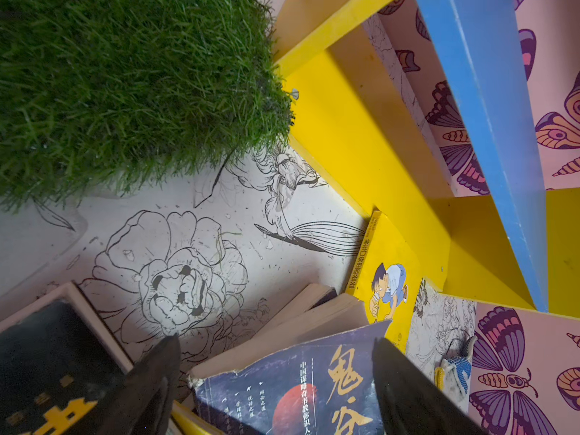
one word, left or right: which side of the black antler book at pixel (x=28, y=377) is the dark portrait book at pixel (x=298, y=396) on in the picture? right
Is the black antler book at pixel (x=28, y=377) a place that the dark portrait book at pixel (x=298, y=396) reaches by moving closer to the camera or farther from the camera? closer
Which vertical image direction should the gripper follow to keep its distance from the dark portrait book at pixel (x=298, y=396)? up
